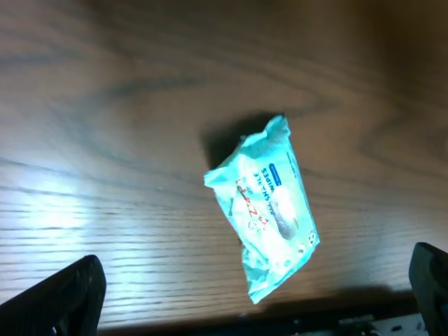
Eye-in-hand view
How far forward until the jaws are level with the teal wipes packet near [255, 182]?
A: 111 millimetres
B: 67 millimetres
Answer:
A
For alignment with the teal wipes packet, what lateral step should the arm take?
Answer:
3 millimetres to the right.
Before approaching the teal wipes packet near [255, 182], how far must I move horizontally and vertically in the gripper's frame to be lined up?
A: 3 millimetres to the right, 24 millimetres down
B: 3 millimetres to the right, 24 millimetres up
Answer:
A
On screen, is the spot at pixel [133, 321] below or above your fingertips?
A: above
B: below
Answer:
B
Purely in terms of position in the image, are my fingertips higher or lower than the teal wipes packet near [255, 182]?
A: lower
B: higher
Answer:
A
